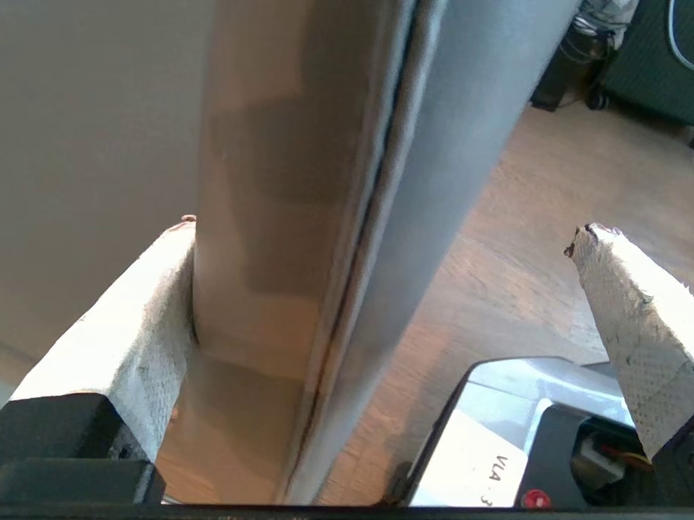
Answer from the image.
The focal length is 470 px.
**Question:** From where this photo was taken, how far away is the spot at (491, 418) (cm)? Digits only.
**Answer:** 54.7

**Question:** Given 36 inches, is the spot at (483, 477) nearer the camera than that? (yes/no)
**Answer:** Yes.

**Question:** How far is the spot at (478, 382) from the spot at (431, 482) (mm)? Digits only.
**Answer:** 139

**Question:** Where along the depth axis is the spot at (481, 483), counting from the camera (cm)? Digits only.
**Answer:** 49.6

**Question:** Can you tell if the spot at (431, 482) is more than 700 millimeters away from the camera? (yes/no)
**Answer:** No.

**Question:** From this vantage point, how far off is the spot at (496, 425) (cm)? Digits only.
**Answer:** 54.2

